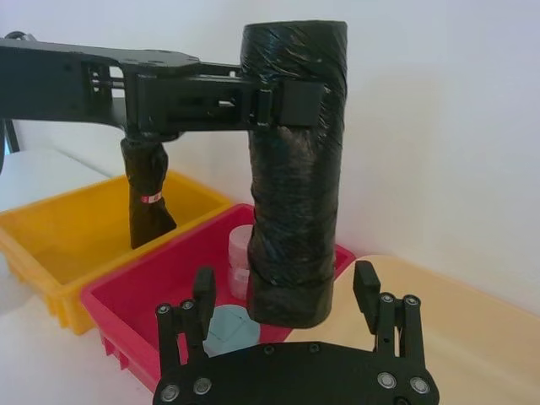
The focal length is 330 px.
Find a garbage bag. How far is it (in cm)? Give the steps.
Location: (295, 160)
Edges: (294, 22), (294, 326)
Span in the image = 326 − 22 = 304 px
True span ≈ 14.7 cm
Depth = focal length × true span ÷ span in the image = 330 × 14.7 ÷ 304 = 16.0 cm
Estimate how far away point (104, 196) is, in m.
0.477
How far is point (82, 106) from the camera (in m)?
0.122
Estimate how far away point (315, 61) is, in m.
0.133
